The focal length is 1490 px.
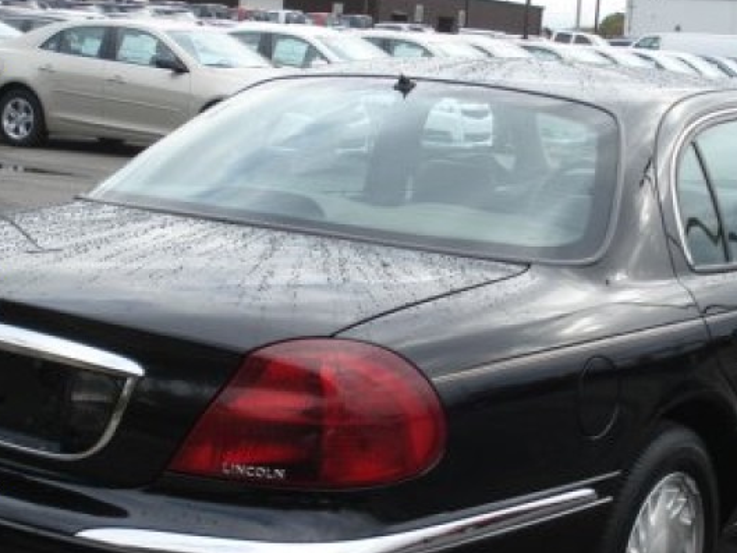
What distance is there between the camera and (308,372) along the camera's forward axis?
2.91 meters

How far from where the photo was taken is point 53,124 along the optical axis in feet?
57.0

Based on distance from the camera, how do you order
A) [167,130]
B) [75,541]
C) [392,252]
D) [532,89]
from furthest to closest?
[167,130], [532,89], [392,252], [75,541]

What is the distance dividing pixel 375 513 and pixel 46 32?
15392mm

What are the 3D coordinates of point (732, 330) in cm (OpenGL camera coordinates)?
(95, -14, -388)

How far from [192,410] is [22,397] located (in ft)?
1.43

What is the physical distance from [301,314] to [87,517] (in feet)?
1.93

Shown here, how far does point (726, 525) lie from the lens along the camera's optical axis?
4087 mm

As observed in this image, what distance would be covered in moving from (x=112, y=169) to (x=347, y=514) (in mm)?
12692

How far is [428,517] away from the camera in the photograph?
2972 millimetres

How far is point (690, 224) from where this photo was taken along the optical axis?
399 centimetres

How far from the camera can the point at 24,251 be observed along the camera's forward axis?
3.54 metres

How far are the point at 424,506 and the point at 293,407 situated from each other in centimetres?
34

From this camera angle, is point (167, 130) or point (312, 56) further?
point (312, 56)

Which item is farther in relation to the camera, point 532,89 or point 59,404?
point 532,89

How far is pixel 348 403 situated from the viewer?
2897 millimetres

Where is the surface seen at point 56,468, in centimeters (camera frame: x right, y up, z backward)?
(-64, -40, -309)

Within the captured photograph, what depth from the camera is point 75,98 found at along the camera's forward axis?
1717 centimetres

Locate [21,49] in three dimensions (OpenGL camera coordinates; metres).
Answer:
(-4.02, 2.63, -17.56)

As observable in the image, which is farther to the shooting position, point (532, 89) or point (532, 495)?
point (532, 89)

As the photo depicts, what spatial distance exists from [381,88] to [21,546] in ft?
6.39

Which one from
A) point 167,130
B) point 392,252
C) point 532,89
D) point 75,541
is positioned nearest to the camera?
point 75,541

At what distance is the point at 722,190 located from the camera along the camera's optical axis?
167 inches
